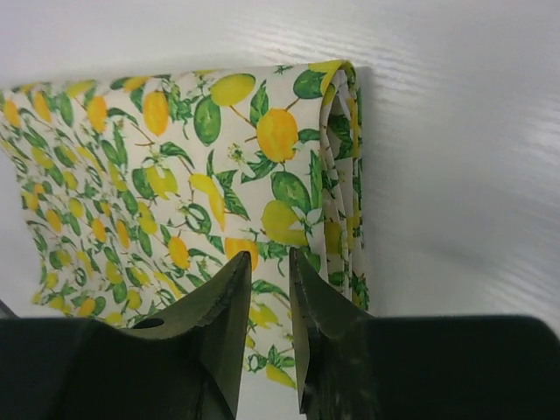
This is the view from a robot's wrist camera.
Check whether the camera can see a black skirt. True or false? false
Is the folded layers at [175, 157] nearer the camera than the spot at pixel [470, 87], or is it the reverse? the spot at pixel [470, 87]
